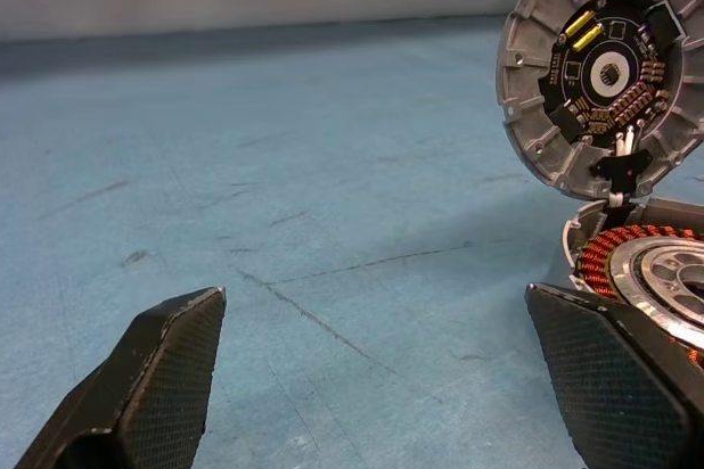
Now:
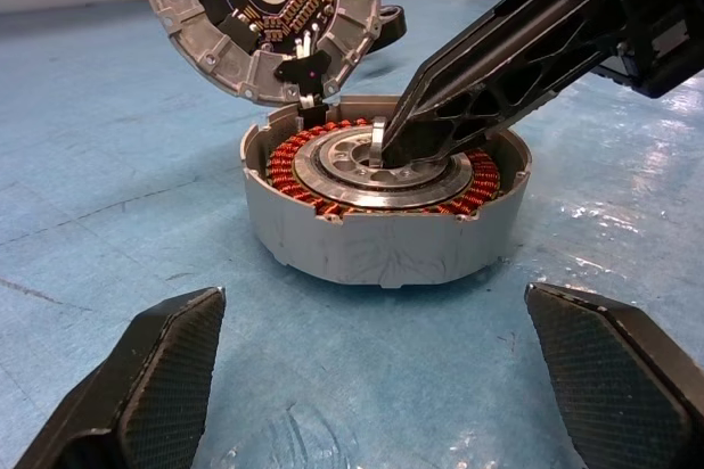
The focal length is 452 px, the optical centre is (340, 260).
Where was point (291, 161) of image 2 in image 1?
[604, 268]
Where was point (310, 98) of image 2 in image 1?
[619, 196]
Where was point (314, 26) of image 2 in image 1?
[640, 122]
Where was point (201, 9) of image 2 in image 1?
[541, 100]
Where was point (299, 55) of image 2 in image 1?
[619, 150]
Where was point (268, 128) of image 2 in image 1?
[578, 224]
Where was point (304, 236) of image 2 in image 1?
hidden
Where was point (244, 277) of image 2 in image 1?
[538, 376]
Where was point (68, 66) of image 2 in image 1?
[326, 90]
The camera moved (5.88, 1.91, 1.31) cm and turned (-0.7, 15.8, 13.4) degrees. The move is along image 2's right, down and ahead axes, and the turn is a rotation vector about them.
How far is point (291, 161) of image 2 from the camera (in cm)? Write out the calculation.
Same point in image 1: (604, 268)
Lens distortion: small
With the camera's turn undone = (604, 268) rotated by (0.7, -15.8, -13.4) degrees = (453, 221)
Parallax in x = 453 − 291 = 162 px
Pixels from centre = 453 − 340 = 113 px
Depth = (focal length × move right − pixels from centre × move ahead) / parallax = (452 × 5.88 − 113 × 1.31) / 162 = (2657.76 − 148.03) / 162 = 2509.73 / 162 = 15.5 cm
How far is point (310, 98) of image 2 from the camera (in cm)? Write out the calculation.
Same point in image 1: (619, 196)
Lens distortion: small
With the camera's turn undone = (619, 196) rotated by (0.7, -15.8, -13.4) degrees = (450, 155)
Parallax in x = 450 − 310 = 140 px
Pixels from centre = 450 − 340 = 110 px
Depth = (focal length × move right − pixels from centre × move ahead) / parallax = (452 × 5.88 − 110 × 1.31) / 140 = (2657.76 − 144.1) / 140 = 2513.66 / 140 = 18.0 cm
